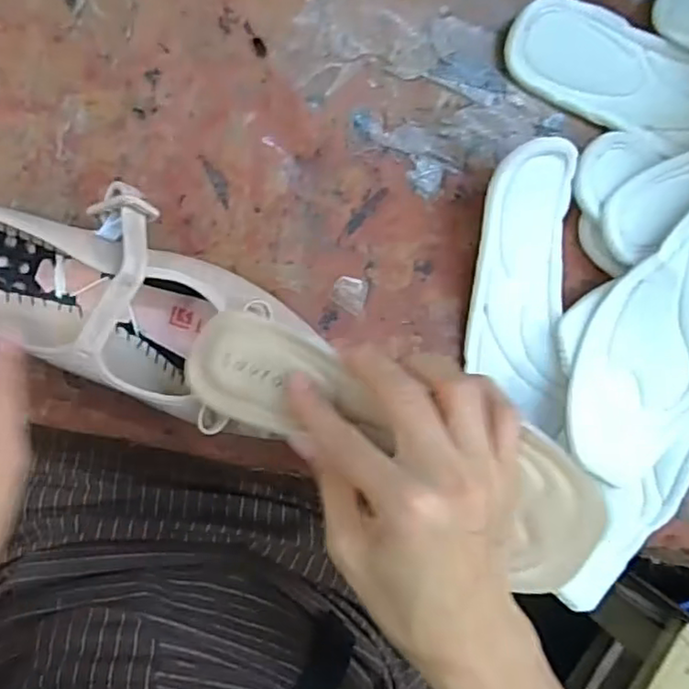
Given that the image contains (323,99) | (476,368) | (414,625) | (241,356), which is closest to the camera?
(414,625)

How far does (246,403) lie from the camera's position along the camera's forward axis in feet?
1.042

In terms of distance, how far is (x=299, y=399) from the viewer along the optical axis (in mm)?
306

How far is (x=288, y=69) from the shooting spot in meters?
0.364

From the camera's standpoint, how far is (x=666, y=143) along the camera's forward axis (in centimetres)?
40.5

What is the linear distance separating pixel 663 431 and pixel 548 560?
4.88 inches

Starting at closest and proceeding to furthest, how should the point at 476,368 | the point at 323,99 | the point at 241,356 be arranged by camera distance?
the point at 241,356 < the point at 323,99 < the point at 476,368

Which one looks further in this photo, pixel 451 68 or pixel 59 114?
pixel 451 68

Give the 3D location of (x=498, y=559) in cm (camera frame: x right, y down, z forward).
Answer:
(6.2, 9.2, 29.6)

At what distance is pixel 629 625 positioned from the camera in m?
0.786

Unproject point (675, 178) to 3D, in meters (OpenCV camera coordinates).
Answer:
(0.179, -0.095, 0.400)

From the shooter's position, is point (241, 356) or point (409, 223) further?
point (409, 223)

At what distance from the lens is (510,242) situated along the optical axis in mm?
388

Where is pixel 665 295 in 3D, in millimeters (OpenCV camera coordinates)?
(172, -29, 397)

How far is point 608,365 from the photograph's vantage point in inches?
15.92

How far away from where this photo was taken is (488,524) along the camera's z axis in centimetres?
28.5

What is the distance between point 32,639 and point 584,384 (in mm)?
354

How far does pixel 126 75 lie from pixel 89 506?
28.0cm

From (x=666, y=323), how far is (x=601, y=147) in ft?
0.351

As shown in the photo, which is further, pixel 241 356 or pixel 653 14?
pixel 653 14

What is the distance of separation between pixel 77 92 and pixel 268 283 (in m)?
0.156

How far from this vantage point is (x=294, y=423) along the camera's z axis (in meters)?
0.306

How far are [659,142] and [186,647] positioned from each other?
1.299 ft
